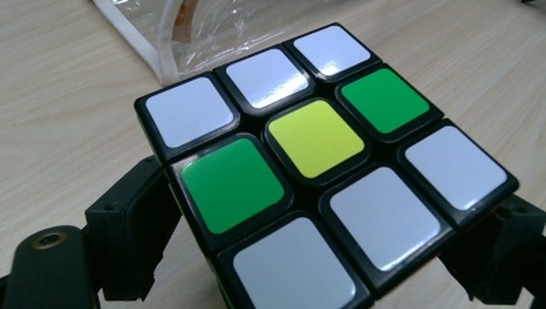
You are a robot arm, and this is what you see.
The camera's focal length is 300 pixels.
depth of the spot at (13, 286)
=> Around 4.9 cm.
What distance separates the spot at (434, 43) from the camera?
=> Around 23.7 cm.
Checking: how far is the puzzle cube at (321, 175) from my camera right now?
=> Around 6.4 cm.
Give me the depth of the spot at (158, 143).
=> Around 6.8 cm.
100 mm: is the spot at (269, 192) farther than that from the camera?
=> No.
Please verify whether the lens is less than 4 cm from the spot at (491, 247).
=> No.
